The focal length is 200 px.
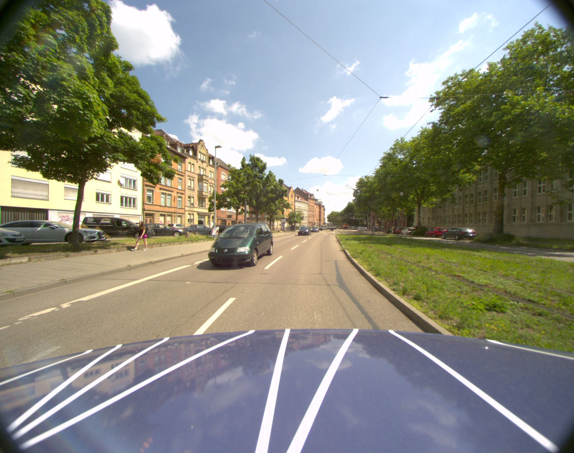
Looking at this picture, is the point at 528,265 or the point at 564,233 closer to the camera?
the point at 528,265

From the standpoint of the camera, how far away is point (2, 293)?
15.8 ft

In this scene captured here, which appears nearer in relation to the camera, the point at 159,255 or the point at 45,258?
the point at 45,258

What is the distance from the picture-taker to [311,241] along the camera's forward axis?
773 inches

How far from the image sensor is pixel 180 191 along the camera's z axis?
125 ft

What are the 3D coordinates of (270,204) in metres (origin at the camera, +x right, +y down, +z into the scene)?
(-2.73, -3.70, 31.43)

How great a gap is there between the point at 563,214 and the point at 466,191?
17300 millimetres

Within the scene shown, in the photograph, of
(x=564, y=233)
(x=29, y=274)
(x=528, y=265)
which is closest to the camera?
(x=29, y=274)

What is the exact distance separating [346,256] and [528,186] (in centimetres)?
3243

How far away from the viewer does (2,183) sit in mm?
17171

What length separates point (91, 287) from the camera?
19.0ft

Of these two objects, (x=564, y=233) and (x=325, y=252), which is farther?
(x=564, y=233)

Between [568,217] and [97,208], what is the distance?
175 ft

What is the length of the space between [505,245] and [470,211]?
83.5ft

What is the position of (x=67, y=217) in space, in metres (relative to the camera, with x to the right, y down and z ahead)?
(-23.71, -1.23, 21.67)

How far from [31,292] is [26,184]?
23170mm

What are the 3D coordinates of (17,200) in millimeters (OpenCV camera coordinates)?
(-24218, -2555, 18016)

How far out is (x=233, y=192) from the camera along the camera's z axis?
73.3ft

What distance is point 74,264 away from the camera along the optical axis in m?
7.71

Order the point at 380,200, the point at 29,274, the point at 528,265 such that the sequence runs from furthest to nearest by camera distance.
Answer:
the point at 380,200
the point at 528,265
the point at 29,274

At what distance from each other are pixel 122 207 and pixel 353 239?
30259 millimetres

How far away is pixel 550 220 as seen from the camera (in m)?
24.7

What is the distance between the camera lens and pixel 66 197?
21.5 metres
